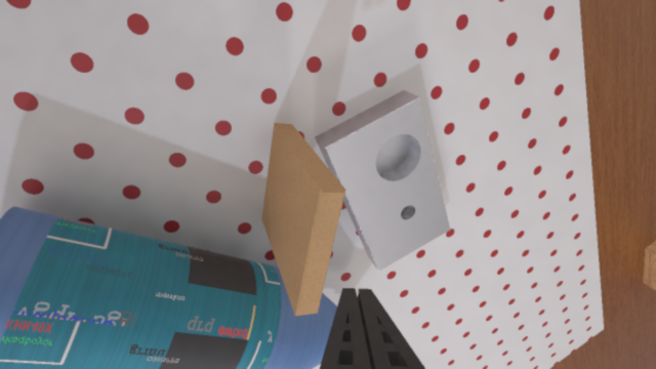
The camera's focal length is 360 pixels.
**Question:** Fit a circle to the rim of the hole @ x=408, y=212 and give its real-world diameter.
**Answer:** About 0.010 metres.

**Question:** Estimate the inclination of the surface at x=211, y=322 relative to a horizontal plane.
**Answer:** About 37°.

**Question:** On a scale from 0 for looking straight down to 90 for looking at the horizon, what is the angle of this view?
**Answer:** About 34°.

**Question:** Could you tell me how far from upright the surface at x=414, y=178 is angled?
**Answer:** About 89°.

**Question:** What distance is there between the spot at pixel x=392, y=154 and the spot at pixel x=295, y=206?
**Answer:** About 0.084 metres.

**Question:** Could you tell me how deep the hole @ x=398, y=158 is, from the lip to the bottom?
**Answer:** About 0.011 metres.

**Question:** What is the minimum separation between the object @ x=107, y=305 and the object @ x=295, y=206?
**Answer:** About 0.014 metres.

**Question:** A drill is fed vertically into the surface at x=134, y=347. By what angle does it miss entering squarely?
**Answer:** About 11°.

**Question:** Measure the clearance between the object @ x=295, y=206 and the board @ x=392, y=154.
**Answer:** About 0.013 metres.

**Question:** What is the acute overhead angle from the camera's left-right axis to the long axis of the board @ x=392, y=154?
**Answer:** About 68°.

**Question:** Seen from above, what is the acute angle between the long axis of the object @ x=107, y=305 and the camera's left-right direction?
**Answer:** About 31°.

